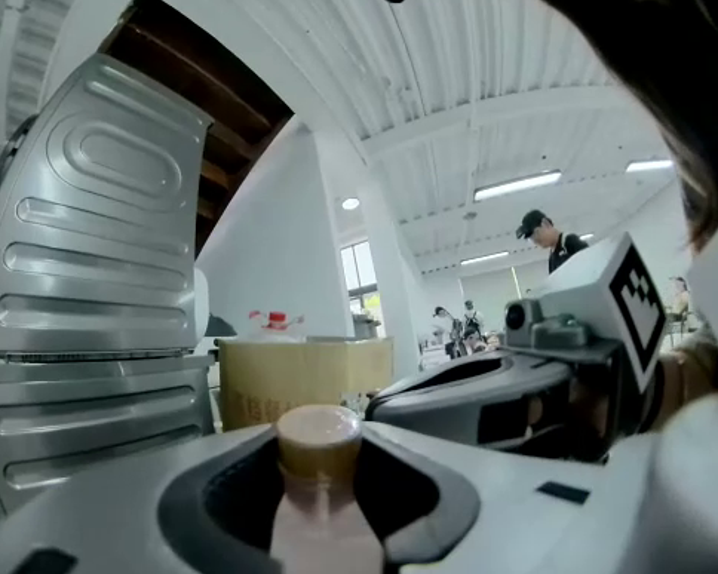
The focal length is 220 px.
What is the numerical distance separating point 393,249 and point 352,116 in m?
1.21

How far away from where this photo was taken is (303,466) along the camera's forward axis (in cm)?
7.1

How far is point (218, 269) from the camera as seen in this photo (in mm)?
1511

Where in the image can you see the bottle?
(327,551)

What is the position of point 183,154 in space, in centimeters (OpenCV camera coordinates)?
(-47.9, -40.0, 48.0)

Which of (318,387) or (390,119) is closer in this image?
(318,387)

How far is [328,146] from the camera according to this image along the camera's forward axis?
164.5 cm

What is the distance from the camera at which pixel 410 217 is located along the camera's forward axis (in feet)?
11.72

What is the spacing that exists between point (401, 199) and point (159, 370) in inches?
126.38

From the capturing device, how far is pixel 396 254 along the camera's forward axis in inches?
81.81

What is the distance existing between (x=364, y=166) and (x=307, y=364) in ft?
6.28

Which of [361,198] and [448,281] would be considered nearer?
[361,198]

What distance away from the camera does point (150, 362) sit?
308 mm

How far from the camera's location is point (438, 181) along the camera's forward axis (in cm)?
274.6

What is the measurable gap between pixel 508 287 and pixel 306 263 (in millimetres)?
4971

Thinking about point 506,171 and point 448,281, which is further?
point 448,281

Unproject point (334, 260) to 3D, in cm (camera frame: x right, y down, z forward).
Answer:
(-13.1, -14.8, 122.1)

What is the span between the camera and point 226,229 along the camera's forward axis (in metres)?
1.55
